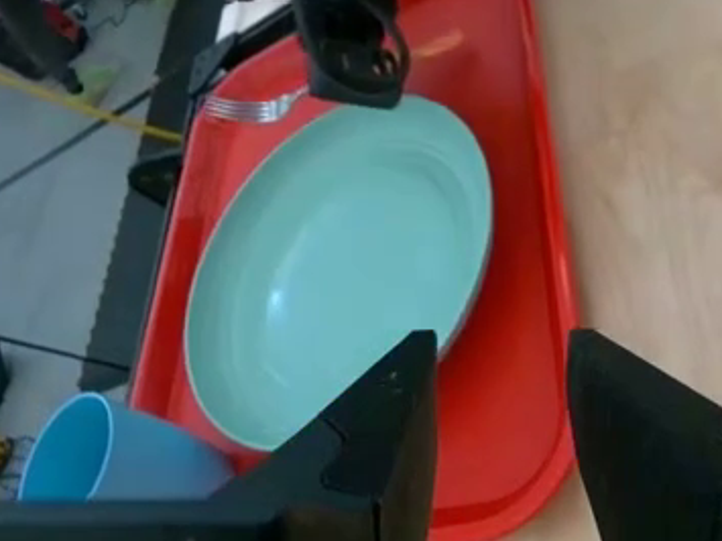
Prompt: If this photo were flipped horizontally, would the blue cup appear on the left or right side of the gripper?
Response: right

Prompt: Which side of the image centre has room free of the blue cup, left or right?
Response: right

